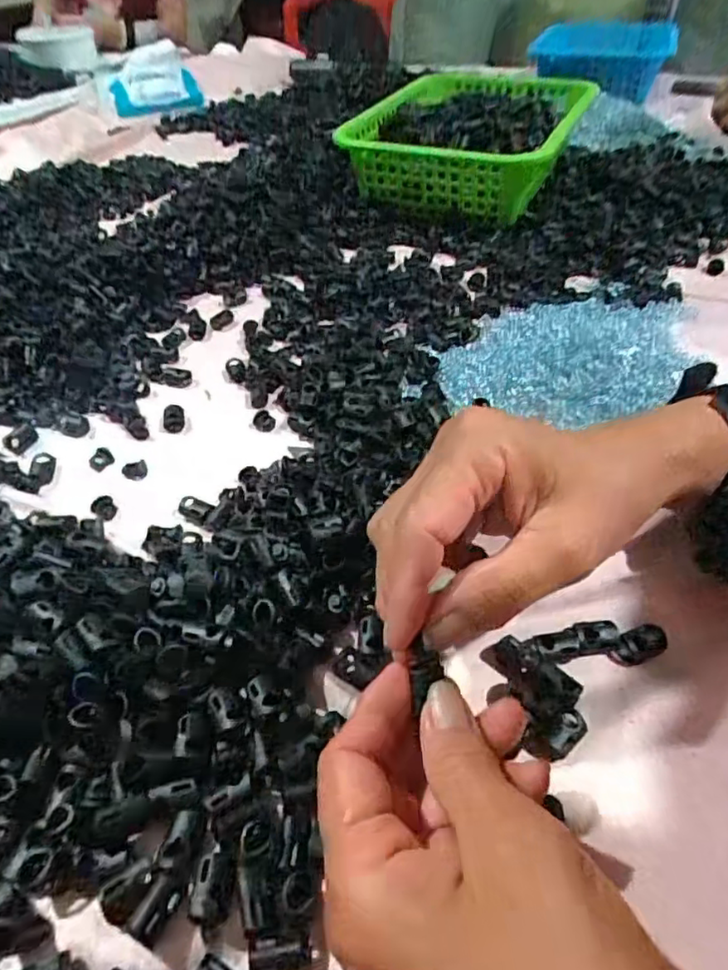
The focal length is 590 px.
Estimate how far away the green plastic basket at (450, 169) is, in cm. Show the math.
Edge pixels: (333, 132), (559, 154)
True size ≈ 25.8 cm
Size in pixels = √((559 − 333)² + (154 − 132)²) = 227 px
Distance = focal length × true size ÷ size in pixels = 590 × 25.8 ÷ 227 = 67.1 cm
